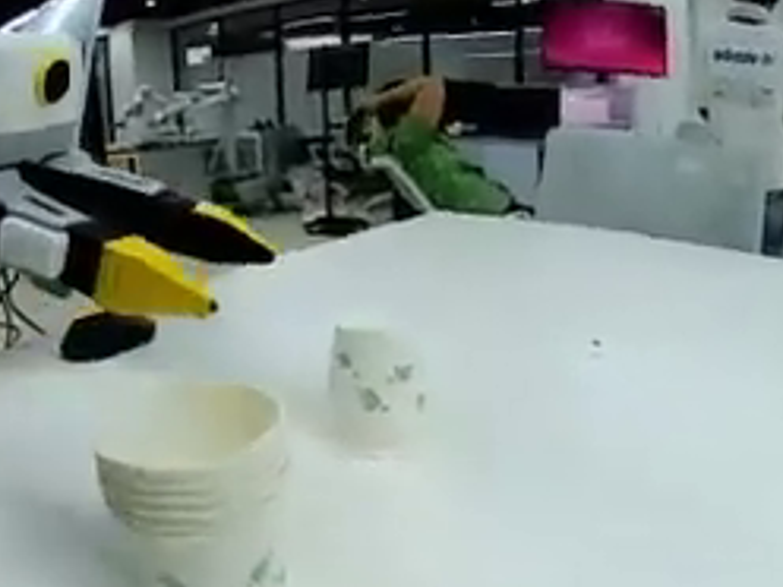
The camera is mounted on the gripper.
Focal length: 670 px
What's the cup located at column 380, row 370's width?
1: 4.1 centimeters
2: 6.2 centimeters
2
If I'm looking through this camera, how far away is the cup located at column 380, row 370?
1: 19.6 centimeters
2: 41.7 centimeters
2
